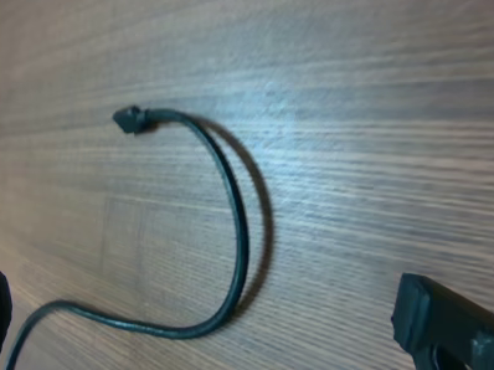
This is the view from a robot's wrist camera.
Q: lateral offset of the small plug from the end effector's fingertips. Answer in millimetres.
Should be 49 millimeters left.
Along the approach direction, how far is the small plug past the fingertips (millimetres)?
The small plug is 154 millimeters ahead.
